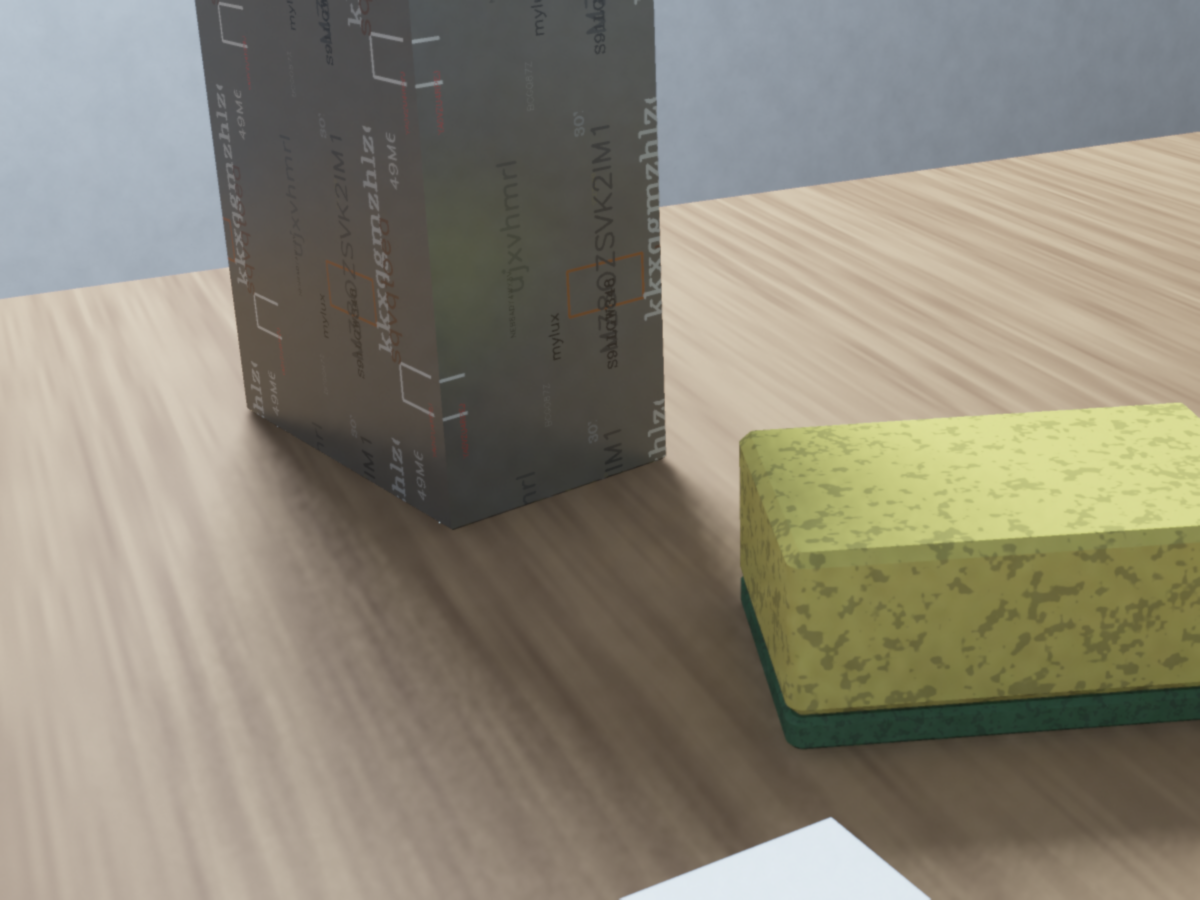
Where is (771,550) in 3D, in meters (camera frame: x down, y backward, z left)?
(0.017, -0.281, -0.028)

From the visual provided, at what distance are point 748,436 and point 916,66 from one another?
3.782m

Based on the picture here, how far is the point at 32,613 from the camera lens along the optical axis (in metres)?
0.334

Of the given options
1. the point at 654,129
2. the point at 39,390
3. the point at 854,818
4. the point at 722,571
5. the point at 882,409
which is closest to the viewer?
the point at 854,818

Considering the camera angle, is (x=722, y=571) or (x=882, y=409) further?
(x=882, y=409)

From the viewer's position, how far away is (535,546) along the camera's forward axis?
0.353 meters

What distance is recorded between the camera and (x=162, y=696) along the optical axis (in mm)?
302

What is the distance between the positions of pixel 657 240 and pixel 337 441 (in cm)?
8.9

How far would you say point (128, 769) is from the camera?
0.281m

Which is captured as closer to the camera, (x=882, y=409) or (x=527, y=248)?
(x=527, y=248)

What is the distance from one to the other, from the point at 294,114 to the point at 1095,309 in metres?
0.238

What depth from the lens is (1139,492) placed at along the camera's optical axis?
28.1 cm

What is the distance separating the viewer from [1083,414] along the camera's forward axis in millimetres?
314

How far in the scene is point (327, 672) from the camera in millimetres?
308

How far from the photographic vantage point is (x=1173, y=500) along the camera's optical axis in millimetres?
278

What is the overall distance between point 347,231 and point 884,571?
0.504 feet

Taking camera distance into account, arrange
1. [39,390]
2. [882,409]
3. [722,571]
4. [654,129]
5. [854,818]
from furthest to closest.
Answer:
[39,390], [882,409], [654,129], [722,571], [854,818]

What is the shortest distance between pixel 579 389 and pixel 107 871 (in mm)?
155

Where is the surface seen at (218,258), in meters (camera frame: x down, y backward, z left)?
(-0.352, -3.120, 0.701)

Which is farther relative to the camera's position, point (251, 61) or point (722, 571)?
point (251, 61)

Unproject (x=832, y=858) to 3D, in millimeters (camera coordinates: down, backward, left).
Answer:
(46, -193, -26)

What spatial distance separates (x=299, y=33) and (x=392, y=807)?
17.2cm

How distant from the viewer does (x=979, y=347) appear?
1.495 ft
